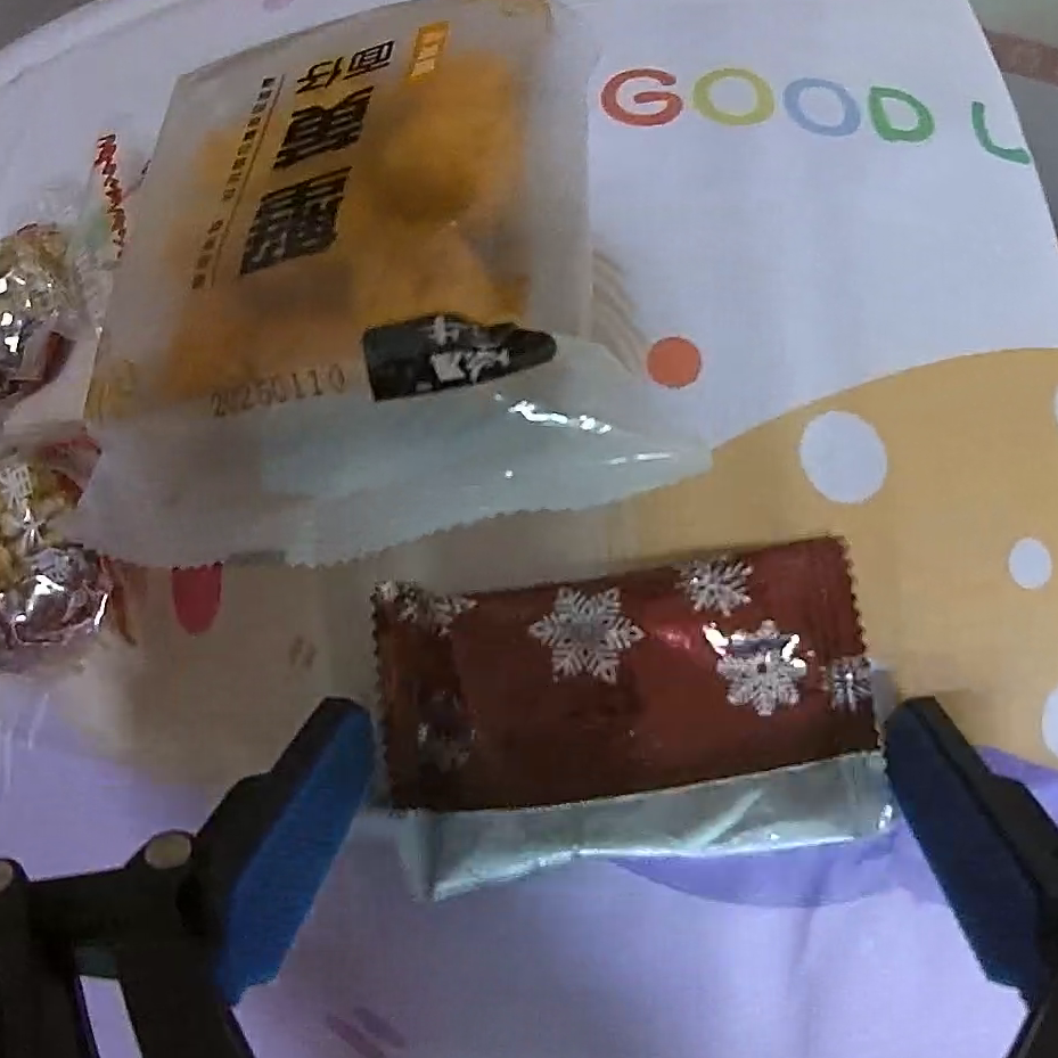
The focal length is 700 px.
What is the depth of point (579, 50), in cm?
10.0
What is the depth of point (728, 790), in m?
0.10
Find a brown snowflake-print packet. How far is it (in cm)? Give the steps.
Position in the image: (711, 665)
Endpoints: (613, 576), (636, 792)
Apparent span = √((636 − 613)² + (792 − 576)²) = 217 px
True span ≈ 3.5 cm
Depth = focal length × true span ÷ apparent span = 700 × 3.5 ÷ 217 = 11.3 cm
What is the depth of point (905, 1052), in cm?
10.1
